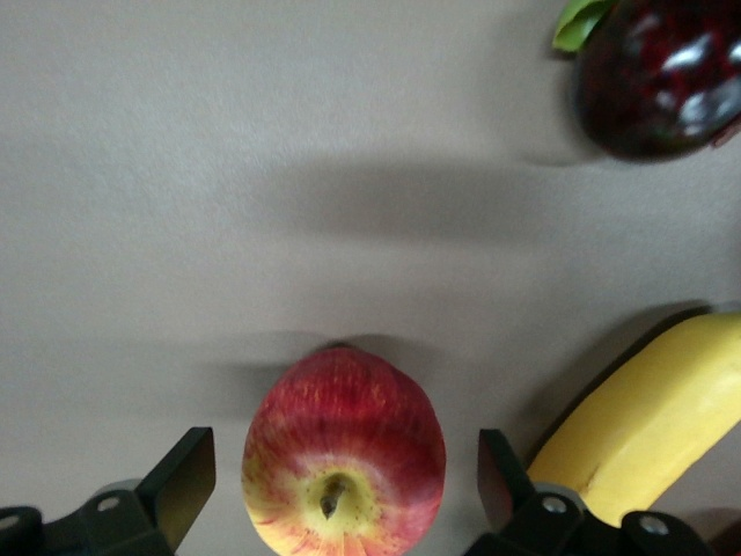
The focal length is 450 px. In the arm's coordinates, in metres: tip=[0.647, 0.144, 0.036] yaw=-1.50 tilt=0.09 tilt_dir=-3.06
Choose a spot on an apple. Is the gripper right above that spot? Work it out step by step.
Apple: pixel (344, 455)
Spot straight below the gripper: (346, 452)
Offset right in the image ≈ 0.002 m
Offset up in the image ≈ 0.015 m
Image right, in the arm's axes = (cos(yaw), sin(yaw)) = (cos(-1.50), sin(-1.50)) = (0.071, -0.997)
Image up, in the arm's axes = (-sin(yaw), cos(yaw)) = (0.997, 0.071)
Move = offset right · image right + offset up · image up = 0.002 · (0.071, -0.997) + 0.015 · (0.997, 0.071) = (0.015, -0.001) m
Goal = tip + move = (0.647, 0.144) + (0.015, -0.001) = (0.662, 0.143) m
Distance to move = √(0.015² + (-0.001)²) = 0.015 m
Lined up (within 0.02 m)? 0.015 < 0.02, so yes
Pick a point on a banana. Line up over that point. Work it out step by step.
Banana: pixel (647, 433)
Spot straight below the gripper: (346, 452)
Offset right in the image ≈ 0.113 m
Offset up in the image ≈ 0.003 m
Image right, in the arm's axes = (cos(yaw), sin(yaw)) = (cos(-1.50), sin(-1.50)) = (0.071, -0.997)
Image up, in the arm's axes = (-sin(yaw), cos(yaw)) = (0.997, 0.071)
Move = offset right · image right + offset up · image up = 0.113 · (0.071, -0.997) + 0.003 · (0.997, 0.071) = (0.011, -0.112) m
Goal = tip + move = (0.647, 0.144) + (0.011, -0.112) = (0.658, 0.032) m
Distance to move = √(0.011² + (-0.112)²) = 0.113 m
Lined up to begin with (within 0.02 m)? 0.113 ≥ 0.02, so no
